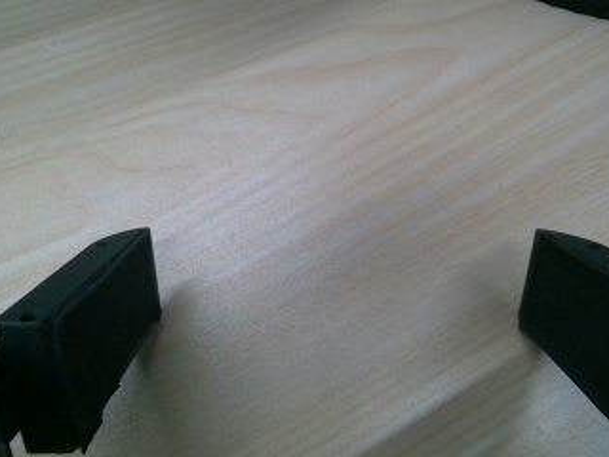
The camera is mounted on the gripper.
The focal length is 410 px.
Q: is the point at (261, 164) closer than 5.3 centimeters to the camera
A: no
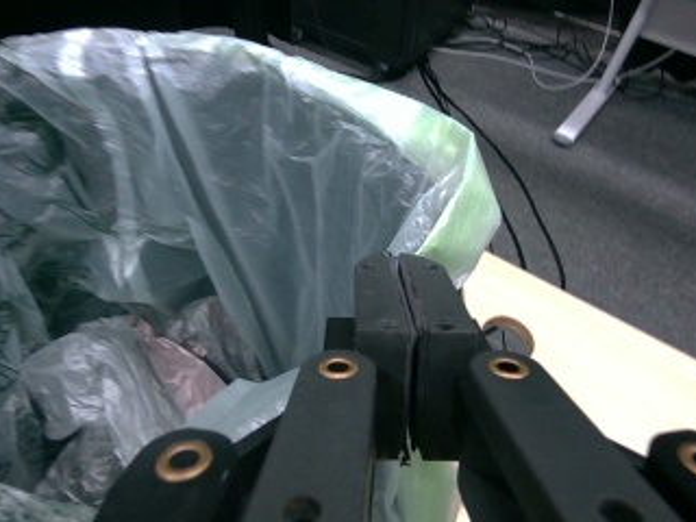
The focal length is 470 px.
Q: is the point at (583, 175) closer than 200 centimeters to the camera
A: yes
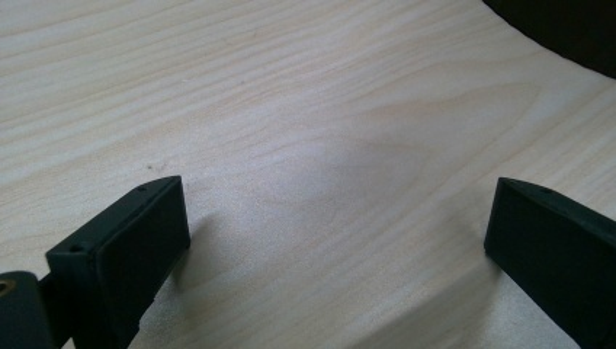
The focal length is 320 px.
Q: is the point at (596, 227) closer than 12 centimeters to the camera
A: yes
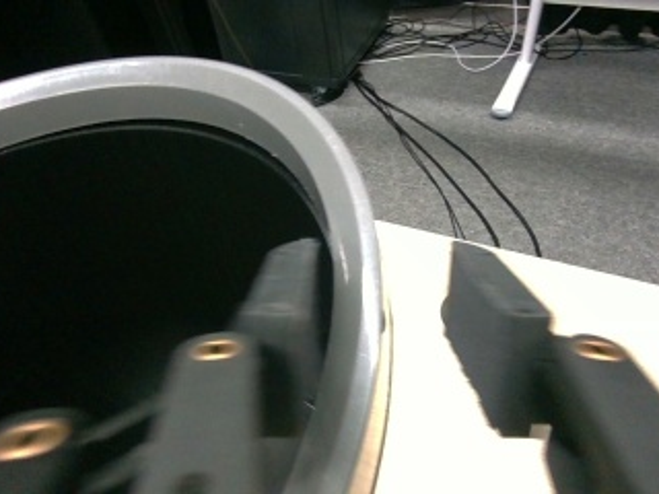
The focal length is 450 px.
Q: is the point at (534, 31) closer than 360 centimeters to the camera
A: yes
